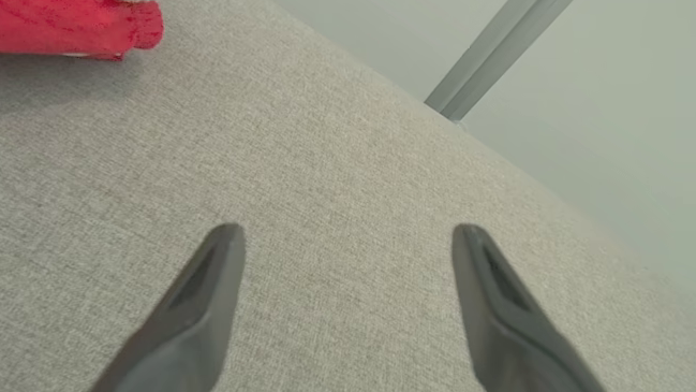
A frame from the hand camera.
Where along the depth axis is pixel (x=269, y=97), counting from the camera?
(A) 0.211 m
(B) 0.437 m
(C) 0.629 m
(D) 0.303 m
D
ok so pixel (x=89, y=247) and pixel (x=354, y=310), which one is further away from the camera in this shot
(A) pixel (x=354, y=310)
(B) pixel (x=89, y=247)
A
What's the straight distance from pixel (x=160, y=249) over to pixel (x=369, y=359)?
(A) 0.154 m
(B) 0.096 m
B
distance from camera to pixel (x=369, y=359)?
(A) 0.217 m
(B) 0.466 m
A
